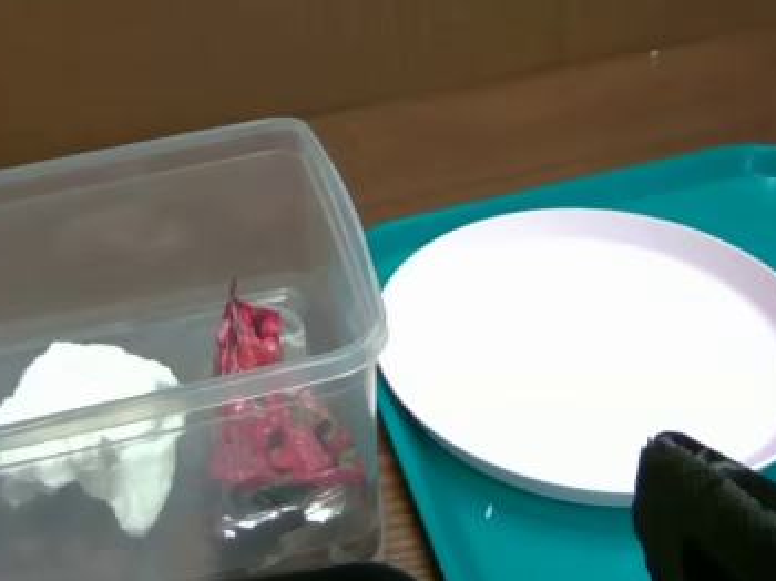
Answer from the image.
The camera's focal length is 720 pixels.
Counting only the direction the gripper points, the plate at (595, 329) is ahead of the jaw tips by 207 millimeters.
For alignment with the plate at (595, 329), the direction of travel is right.
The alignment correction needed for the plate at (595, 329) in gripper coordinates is 142 millimeters to the right and 128 millimeters down.
